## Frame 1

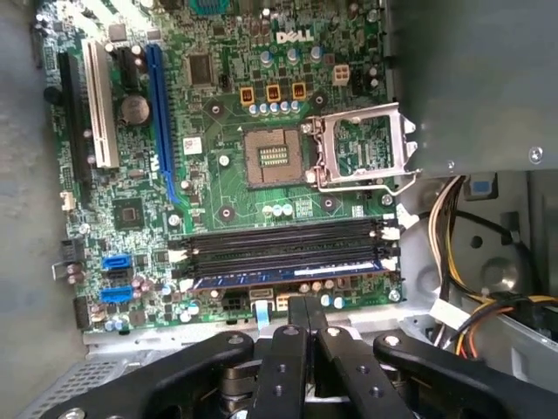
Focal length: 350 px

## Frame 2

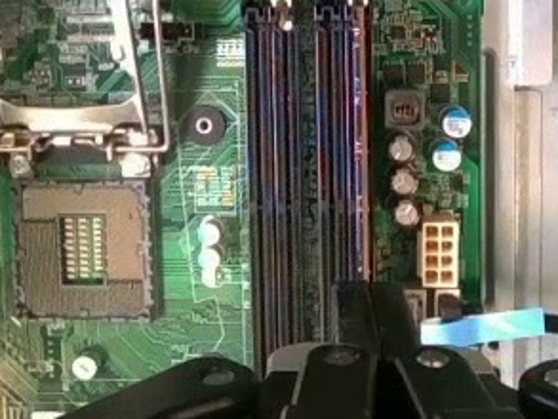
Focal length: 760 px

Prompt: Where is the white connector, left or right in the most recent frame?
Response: right

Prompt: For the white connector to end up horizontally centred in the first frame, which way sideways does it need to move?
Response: right

